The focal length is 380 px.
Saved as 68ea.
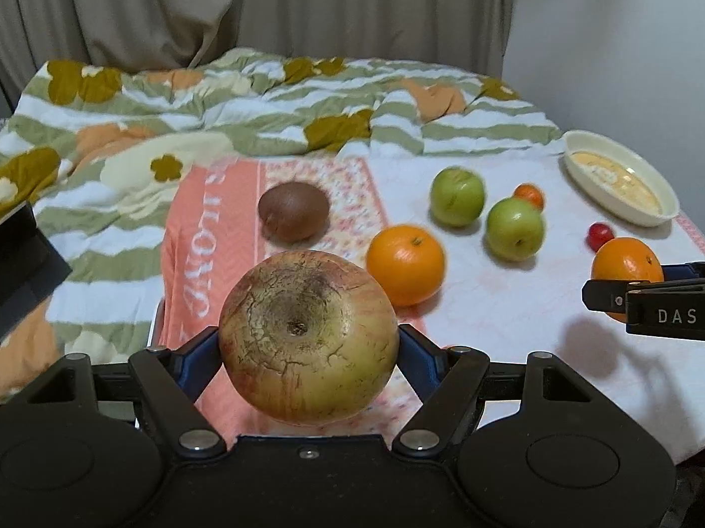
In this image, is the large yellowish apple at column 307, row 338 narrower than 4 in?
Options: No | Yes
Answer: Yes
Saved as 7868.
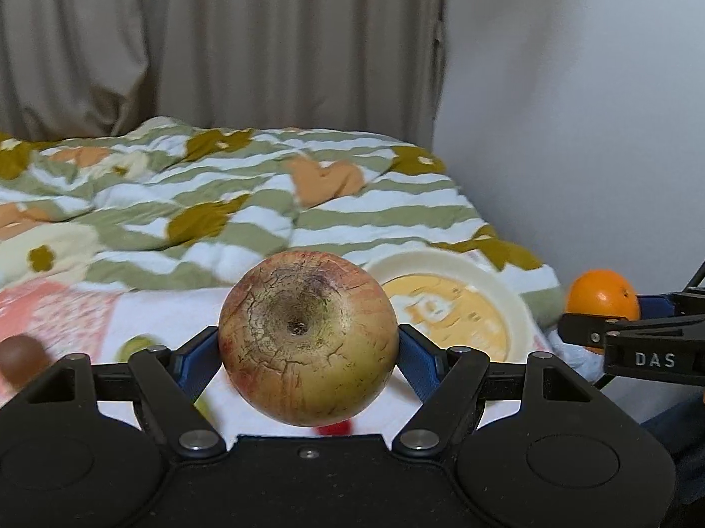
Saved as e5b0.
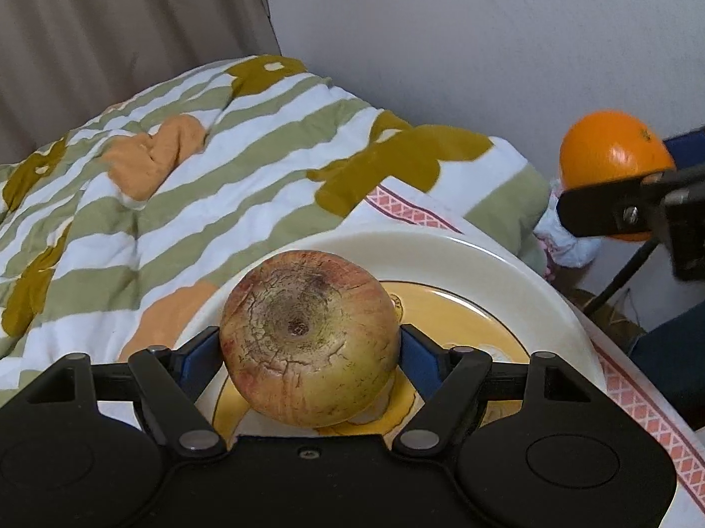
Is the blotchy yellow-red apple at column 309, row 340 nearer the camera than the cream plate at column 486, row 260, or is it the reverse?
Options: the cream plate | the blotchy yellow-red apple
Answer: the blotchy yellow-red apple
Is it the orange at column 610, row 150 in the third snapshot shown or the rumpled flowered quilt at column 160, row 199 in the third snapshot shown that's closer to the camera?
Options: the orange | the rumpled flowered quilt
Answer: the orange
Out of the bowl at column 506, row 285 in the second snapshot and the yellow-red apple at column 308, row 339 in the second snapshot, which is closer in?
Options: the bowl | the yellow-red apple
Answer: the yellow-red apple
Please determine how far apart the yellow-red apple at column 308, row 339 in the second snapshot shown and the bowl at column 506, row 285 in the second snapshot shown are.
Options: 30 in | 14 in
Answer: 14 in
